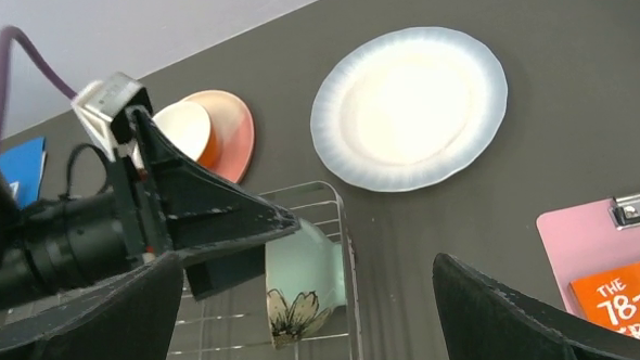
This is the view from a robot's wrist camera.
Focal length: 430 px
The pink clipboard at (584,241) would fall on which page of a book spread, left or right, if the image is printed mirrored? left
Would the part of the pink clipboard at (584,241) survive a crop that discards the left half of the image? yes
